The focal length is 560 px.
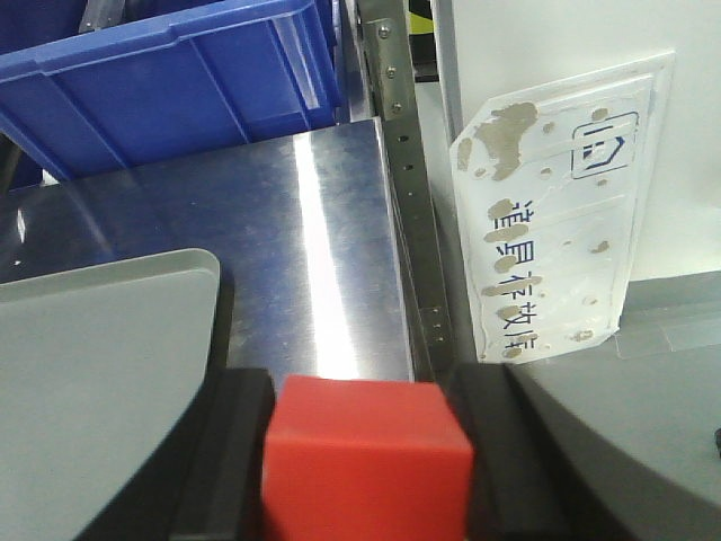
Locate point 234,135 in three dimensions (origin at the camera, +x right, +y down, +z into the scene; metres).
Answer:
(-0.131, -0.115, 0.573)

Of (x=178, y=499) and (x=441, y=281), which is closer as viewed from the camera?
(x=178, y=499)

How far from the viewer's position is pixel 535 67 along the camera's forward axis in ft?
2.547

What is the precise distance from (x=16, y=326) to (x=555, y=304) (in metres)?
0.918

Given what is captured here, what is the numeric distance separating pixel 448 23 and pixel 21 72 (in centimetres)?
50.4

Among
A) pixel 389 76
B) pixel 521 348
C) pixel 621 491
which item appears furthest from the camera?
pixel 521 348

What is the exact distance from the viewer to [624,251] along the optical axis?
1.020 metres

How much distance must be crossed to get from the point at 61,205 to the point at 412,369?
0.418 metres

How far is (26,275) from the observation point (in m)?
0.508

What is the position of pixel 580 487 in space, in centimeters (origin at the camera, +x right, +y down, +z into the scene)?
(2.8, 3.1, 7.3)

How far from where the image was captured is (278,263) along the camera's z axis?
44.5 cm

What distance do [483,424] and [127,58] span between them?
0.500 m

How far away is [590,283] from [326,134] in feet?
2.357

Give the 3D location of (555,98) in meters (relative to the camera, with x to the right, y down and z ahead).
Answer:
(0.268, -0.207, 0.784)

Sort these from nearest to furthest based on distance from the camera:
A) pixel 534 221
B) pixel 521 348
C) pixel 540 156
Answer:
1. pixel 540 156
2. pixel 534 221
3. pixel 521 348

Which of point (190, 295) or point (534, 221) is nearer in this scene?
point (190, 295)

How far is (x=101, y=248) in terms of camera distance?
0.514 meters

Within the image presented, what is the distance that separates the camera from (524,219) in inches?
36.48

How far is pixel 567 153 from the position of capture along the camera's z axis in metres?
0.849

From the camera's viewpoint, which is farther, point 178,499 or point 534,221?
point 534,221

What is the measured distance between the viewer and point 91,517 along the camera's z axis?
1.078 ft

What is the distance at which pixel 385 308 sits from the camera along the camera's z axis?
396 millimetres

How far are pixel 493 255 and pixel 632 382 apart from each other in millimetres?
440
